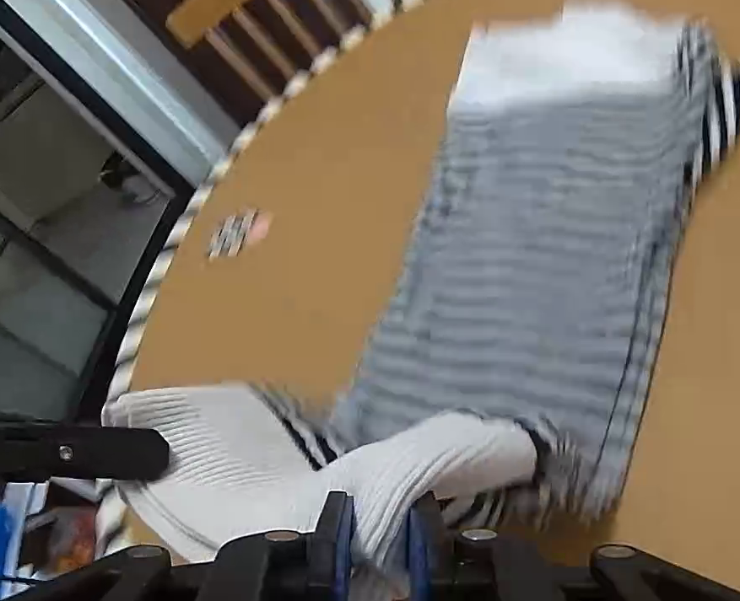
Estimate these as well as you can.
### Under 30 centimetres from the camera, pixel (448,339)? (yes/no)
No.

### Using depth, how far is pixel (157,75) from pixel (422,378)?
2071 millimetres.

